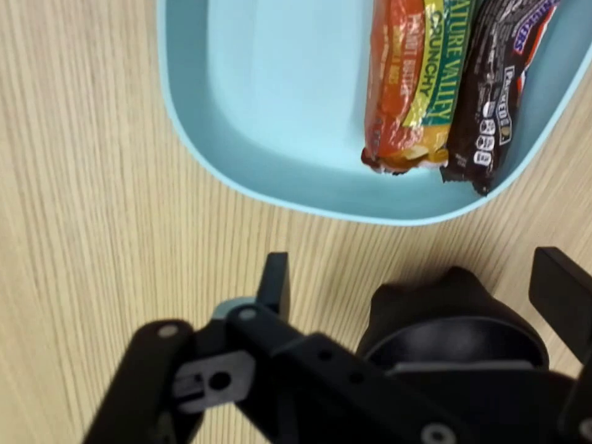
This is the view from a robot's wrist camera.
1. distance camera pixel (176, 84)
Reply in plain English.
The z-distance from the camera to pixel (176, 84) is 8.2 inches.
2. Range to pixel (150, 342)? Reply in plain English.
Pixel (150, 342) lies at roughly 4.1 inches from the camera.
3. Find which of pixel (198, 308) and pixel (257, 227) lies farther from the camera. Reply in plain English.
Of the two, pixel (198, 308) and pixel (257, 227), the farther is pixel (198, 308).
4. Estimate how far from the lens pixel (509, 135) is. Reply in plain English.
The range from the camera to pixel (509, 135) is 8.4 inches.
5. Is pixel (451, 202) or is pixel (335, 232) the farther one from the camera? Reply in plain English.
In this photo, of pixel (451, 202) and pixel (335, 232), the more distant one is pixel (335, 232).
